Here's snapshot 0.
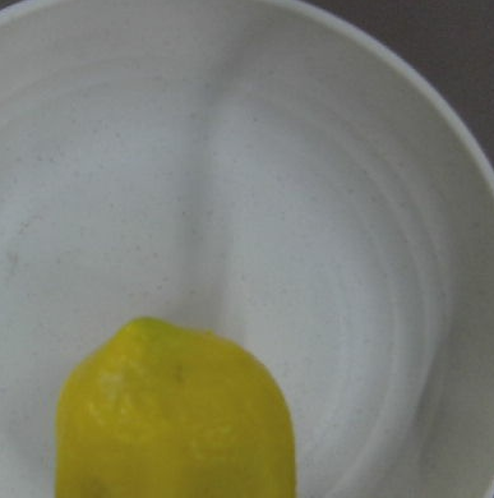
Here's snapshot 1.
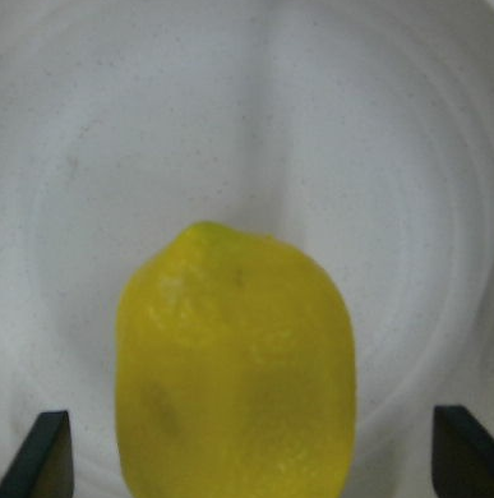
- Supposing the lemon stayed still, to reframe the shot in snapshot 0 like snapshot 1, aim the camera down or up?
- down
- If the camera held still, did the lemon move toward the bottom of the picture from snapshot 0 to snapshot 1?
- no
